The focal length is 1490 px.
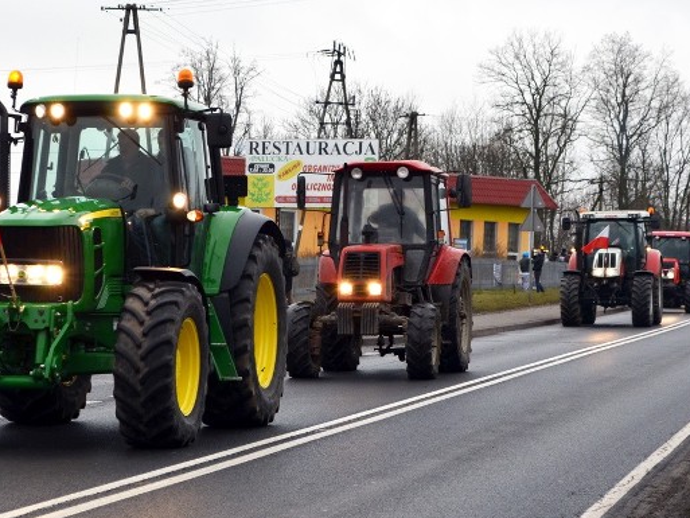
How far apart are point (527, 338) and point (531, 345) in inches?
107

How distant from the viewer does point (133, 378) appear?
34.9 ft

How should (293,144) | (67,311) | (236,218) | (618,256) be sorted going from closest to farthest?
1. (67,311)
2. (236,218)
3. (618,256)
4. (293,144)

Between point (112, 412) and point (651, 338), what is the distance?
17.9 metres

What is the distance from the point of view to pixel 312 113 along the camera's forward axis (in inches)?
2862

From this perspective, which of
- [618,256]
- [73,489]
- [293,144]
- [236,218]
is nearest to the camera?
[73,489]

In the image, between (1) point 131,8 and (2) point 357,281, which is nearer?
(2) point 357,281

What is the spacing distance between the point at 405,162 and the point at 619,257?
17.5 meters

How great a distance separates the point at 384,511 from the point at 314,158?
118 feet

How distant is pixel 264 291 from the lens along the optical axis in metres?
13.7

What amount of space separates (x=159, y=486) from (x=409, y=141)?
184 feet

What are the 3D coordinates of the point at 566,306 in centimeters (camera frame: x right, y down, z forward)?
(525, 111, 3541)

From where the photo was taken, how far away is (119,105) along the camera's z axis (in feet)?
39.5

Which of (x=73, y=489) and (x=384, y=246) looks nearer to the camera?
(x=73, y=489)

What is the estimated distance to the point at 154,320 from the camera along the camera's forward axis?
1075cm

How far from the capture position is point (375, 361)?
74.5 ft

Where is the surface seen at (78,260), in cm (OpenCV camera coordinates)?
(-199, 1, 1108)

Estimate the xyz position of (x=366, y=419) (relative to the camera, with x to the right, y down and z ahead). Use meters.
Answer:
(0.20, 1.49, 13.92)

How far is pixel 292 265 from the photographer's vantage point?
47.4 ft

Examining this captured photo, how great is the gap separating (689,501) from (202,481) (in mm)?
3112

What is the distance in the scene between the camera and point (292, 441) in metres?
12.1

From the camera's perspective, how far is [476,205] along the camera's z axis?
2796 inches
